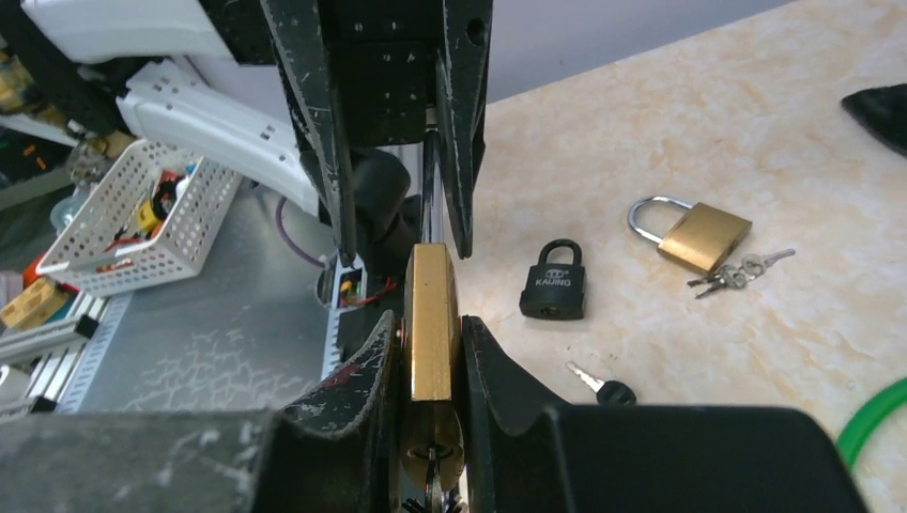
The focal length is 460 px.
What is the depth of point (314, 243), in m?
0.60
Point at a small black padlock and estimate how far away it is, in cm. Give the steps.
Pixel: (553, 279)
Edge pixels: (527, 278), (584, 280)
Span in pixels = sqrt((584 - 527)^2 + (280 - 278)^2) = 57 px
Real span: about 5.1 cm
Distance = focal length * real span / span in pixels = 460 * 5.1 / 57 = 41.2 cm
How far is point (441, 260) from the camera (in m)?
0.12
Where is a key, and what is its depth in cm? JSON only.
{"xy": [432, 461], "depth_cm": 9.9}
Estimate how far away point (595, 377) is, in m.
0.38
